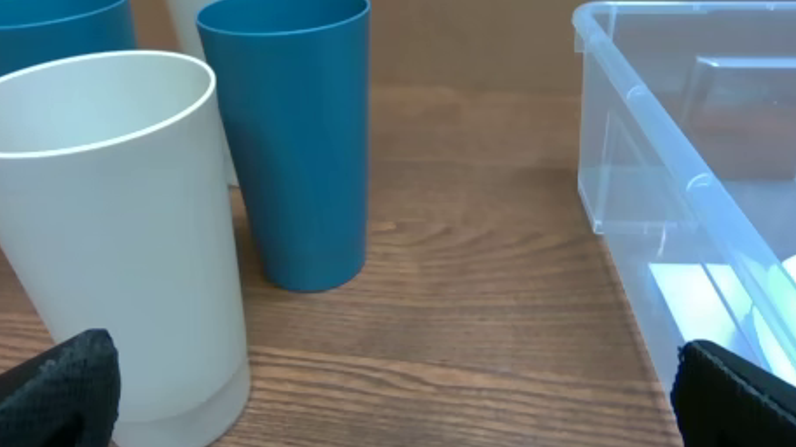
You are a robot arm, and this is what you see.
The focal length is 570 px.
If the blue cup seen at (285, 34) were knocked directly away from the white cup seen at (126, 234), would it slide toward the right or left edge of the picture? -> right
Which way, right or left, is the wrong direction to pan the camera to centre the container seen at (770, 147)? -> left
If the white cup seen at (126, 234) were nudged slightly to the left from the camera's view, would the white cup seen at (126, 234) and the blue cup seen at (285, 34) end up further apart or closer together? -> further apart
